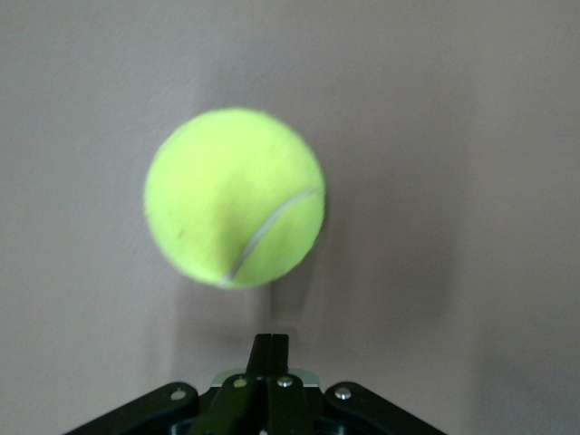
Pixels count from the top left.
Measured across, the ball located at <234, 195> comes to 0.070 m.
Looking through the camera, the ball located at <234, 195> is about 0.123 m away.
